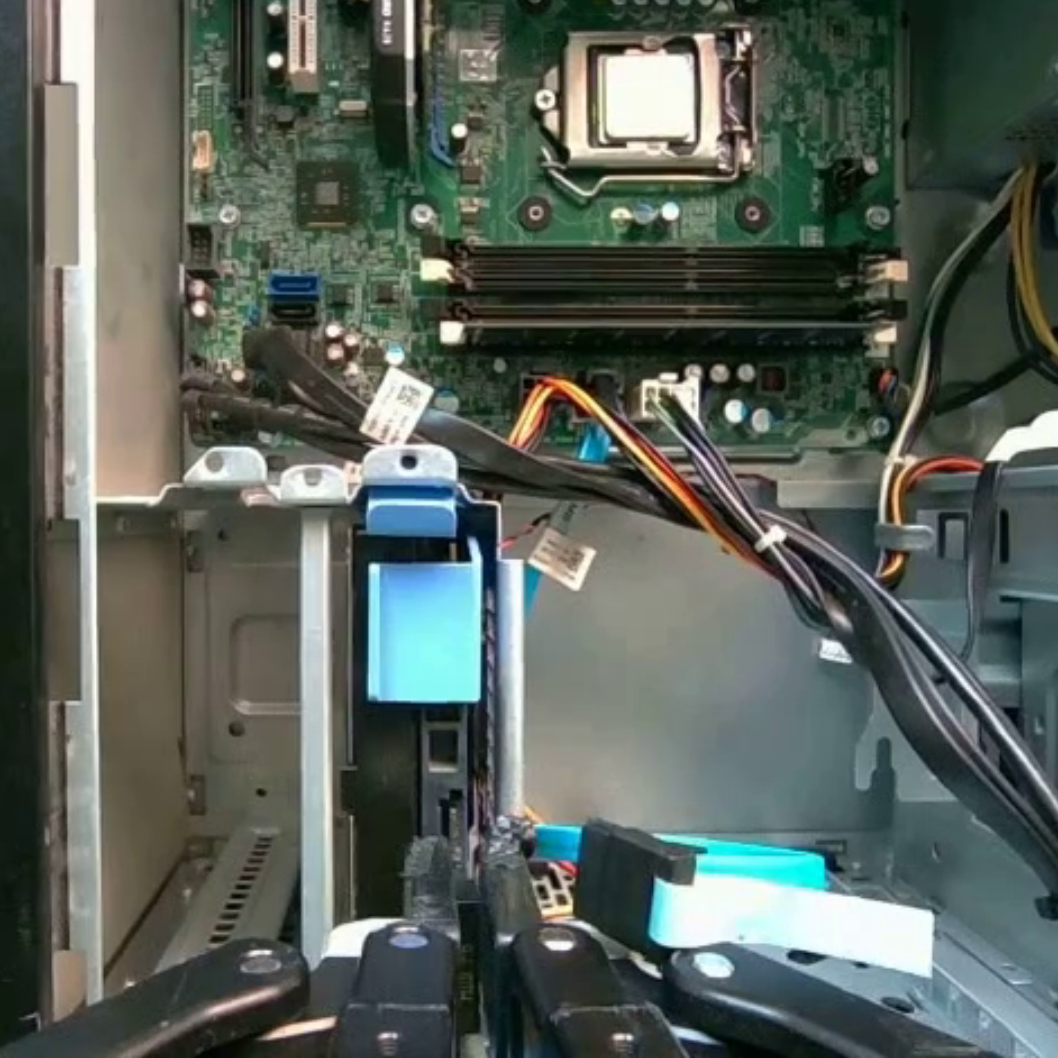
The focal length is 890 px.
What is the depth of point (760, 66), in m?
0.30
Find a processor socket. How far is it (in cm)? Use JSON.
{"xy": [659, 104], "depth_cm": 29.7}
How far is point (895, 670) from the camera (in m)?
0.21
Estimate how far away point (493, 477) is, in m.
0.25
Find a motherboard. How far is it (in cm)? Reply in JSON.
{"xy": [488, 187], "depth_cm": 30.1}
